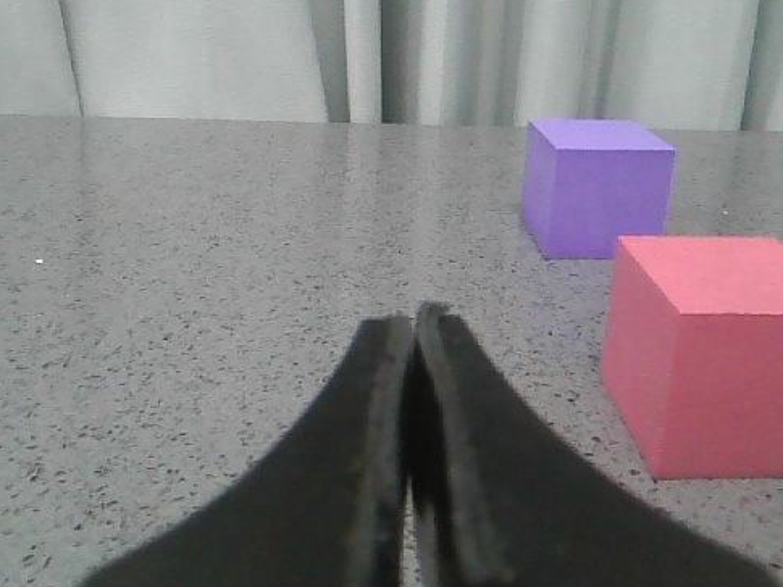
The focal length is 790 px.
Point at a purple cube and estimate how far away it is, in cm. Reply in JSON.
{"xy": [596, 186], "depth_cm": 39.7}
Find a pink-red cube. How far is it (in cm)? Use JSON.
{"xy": [732, 350], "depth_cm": 23.8}
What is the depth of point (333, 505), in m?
0.068
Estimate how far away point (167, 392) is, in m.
0.286
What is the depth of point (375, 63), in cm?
65.4
